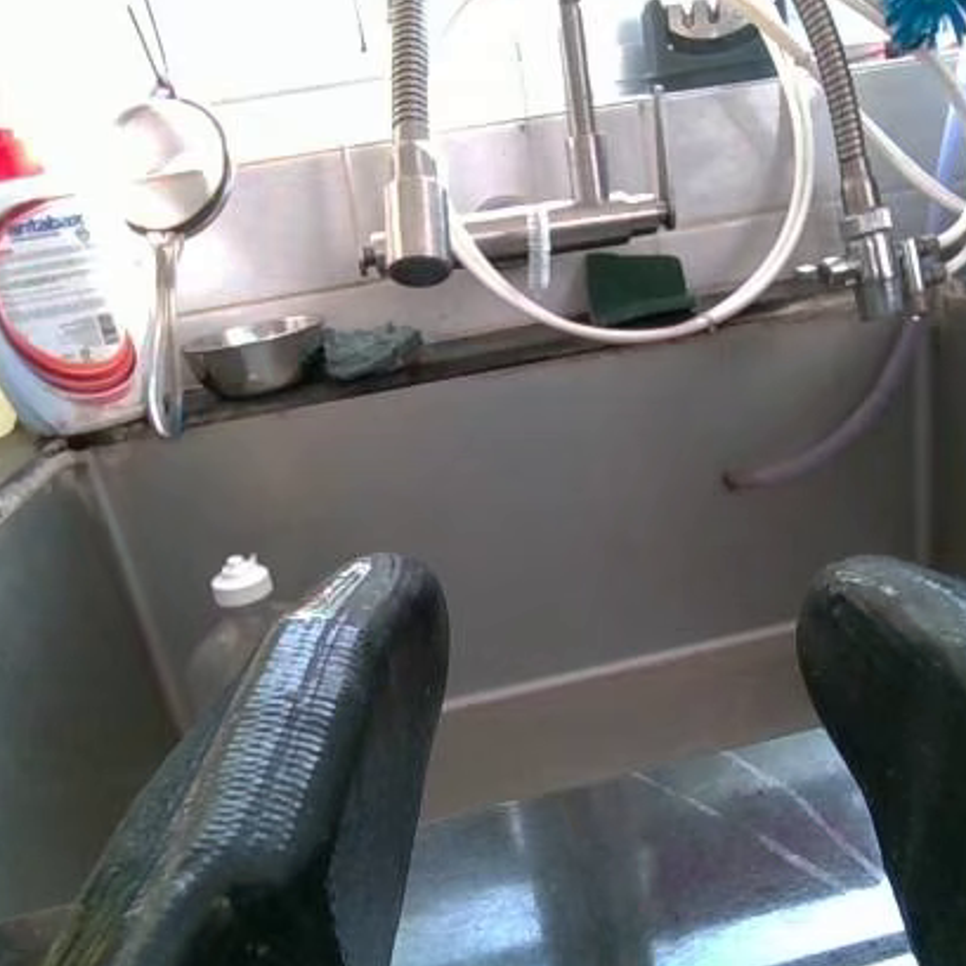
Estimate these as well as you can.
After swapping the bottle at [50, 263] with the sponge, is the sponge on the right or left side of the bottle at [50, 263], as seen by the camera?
left
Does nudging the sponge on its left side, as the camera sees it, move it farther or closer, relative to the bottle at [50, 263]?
farther
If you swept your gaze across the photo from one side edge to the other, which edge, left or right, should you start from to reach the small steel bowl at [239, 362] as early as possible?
left
